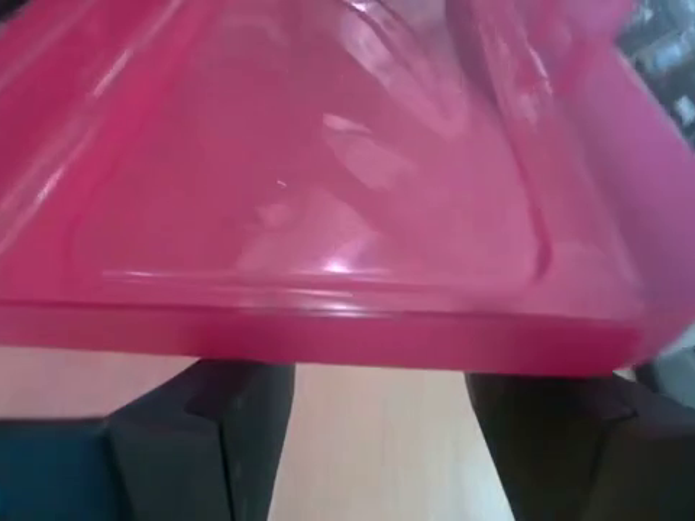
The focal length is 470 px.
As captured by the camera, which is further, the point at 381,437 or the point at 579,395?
the point at 381,437

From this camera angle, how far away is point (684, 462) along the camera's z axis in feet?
0.15

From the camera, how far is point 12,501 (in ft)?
0.11

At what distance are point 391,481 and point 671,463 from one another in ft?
0.51

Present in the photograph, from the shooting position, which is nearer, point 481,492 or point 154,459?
point 154,459

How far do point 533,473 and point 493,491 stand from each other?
17.5cm

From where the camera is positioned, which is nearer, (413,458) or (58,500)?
(58,500)

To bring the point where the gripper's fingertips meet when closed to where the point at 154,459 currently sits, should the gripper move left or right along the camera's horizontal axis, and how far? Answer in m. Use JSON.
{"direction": "left", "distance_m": 0.026}

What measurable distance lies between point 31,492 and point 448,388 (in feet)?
0.74

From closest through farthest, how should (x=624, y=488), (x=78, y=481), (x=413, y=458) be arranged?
(x=78, y=481)
(x=624, y=488)
(x=413, y=458)

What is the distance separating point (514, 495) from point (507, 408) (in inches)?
0.58

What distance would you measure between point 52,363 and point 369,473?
11.8cm

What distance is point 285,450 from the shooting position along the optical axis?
16.0 cm

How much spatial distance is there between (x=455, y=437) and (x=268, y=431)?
0.538 ft

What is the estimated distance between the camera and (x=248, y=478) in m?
0.07

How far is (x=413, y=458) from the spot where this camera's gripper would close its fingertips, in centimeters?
11.5

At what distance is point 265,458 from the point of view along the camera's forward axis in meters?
0.09

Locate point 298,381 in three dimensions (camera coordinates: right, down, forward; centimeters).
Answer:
(-1.9, 4.6, 17.8)

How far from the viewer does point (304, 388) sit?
0.587ft

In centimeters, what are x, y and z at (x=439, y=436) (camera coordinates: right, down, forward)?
(4.3, 8.2, 22.0)

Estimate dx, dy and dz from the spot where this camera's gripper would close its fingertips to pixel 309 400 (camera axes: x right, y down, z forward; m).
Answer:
(-0.022, 0.035, 0.068)

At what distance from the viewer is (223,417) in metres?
0.06

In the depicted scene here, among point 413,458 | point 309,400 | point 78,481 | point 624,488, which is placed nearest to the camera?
point 78,481

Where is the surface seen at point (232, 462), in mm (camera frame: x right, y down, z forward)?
(-16, 29, 67)

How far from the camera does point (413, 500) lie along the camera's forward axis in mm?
190

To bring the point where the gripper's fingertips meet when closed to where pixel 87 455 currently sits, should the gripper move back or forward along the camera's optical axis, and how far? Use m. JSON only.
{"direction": "back", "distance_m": 0.075}

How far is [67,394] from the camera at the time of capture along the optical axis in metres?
0.12
